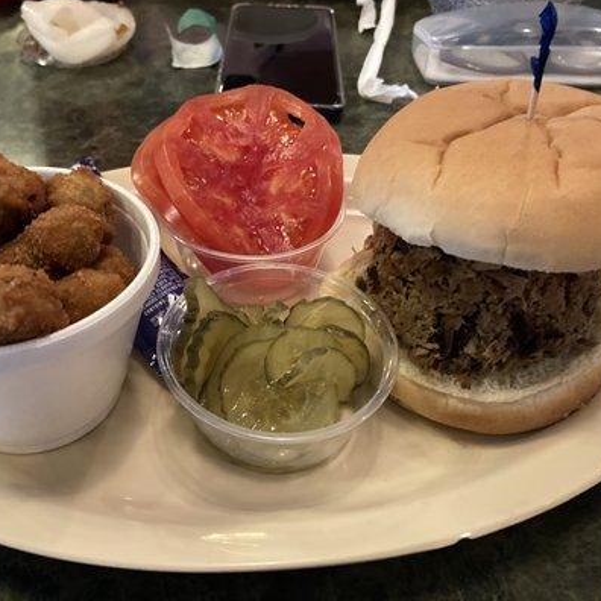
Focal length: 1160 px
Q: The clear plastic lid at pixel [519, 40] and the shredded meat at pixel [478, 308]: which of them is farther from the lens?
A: the clear plastic lid
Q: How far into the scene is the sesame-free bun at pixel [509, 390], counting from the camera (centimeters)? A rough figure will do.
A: 45 cm or so.
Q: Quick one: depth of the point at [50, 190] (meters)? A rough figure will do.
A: Close to 0.45 m.
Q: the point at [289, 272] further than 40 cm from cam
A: Yes.
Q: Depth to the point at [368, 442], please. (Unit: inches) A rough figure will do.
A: It's about 18 in away.
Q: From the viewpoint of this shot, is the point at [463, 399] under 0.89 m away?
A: Yes.
